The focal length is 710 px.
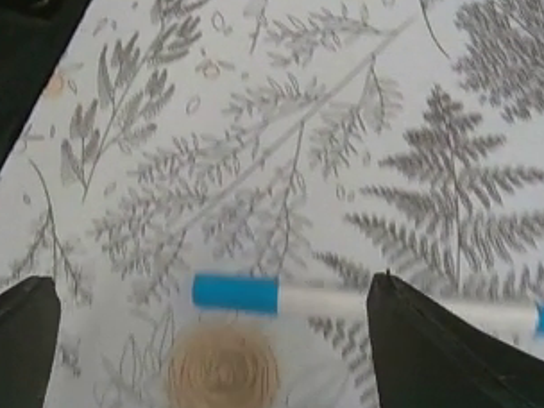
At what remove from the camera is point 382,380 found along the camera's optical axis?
142 mm

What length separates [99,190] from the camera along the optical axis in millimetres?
270

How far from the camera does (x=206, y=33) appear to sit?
0.292 m

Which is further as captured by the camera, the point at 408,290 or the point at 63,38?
the point at 63,38

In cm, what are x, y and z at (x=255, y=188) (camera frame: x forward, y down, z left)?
(26.8, -0.6, 0.7)

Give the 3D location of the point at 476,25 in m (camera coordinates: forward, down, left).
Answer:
(0.287, -0.071, -0.081)

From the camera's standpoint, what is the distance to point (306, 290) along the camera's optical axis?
253mm

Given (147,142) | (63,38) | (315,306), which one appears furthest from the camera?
(63,38)

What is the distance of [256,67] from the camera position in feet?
0.936

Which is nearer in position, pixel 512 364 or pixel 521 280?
pixel 512 364

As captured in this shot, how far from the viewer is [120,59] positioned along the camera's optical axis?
11.39 inches

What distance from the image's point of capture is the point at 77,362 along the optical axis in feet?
0.817

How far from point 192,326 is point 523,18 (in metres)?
0.178

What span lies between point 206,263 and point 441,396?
0.163m

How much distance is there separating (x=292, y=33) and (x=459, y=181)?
90 mm

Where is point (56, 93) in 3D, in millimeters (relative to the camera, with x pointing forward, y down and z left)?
(285, -46, 89)

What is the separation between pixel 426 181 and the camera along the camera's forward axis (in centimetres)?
26.7

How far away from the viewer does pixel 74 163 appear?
274 mm

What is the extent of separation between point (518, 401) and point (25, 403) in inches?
3.28

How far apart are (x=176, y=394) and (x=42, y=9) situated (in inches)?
6.84

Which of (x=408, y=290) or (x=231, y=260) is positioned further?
(x=231, y=260)

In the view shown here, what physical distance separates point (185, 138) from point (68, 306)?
0.079 m

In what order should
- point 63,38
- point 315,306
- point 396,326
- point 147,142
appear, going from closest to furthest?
point 396,326, point 315,306, point 147,142, point 63,38
